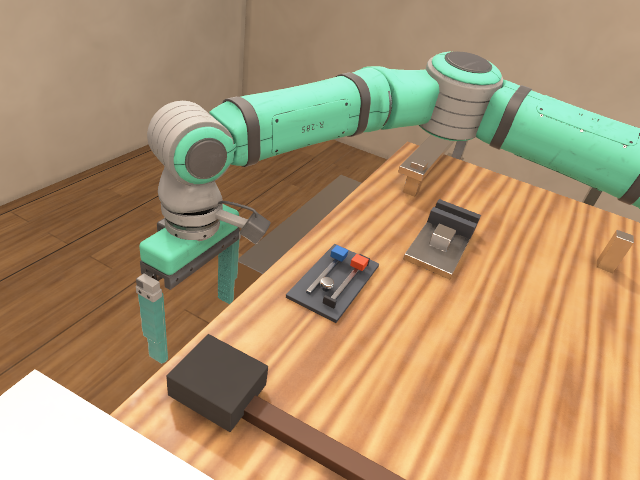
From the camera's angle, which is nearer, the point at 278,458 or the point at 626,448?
the point at 278,458

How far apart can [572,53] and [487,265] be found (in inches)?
76.58

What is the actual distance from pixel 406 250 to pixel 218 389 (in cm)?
67.3

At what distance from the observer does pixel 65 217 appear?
231.9 centimetres

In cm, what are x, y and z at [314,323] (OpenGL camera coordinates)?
(-1.2, -17.8, -98.7)

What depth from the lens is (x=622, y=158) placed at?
1.813 ft

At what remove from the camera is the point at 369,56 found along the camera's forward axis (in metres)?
3.10

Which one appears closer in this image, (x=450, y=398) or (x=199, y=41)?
(x=450, y=398)

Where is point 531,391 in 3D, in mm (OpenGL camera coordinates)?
(423, -303, -926)

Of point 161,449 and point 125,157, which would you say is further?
point 125,157

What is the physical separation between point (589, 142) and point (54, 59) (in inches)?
97.41

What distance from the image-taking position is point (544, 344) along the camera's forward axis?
3.406 feet

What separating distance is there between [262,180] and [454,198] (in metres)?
1.61

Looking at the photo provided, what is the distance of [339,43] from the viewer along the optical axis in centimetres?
315.9

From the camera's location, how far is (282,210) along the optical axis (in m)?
2.66

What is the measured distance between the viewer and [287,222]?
5.840 ft

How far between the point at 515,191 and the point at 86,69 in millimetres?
2206

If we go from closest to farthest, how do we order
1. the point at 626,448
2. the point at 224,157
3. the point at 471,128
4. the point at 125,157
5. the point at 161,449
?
the point at 224,157
the point at 471,128
the point at 161,449
the point at 626,448
the point at 125,157

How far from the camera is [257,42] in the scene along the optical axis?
3.46m

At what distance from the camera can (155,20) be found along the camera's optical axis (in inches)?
106.49

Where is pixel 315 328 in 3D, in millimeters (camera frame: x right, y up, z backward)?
(-9, -187, -976)

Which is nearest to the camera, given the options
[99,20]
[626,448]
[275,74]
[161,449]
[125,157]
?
[161,449]

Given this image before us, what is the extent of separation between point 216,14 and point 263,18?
369 millimetres
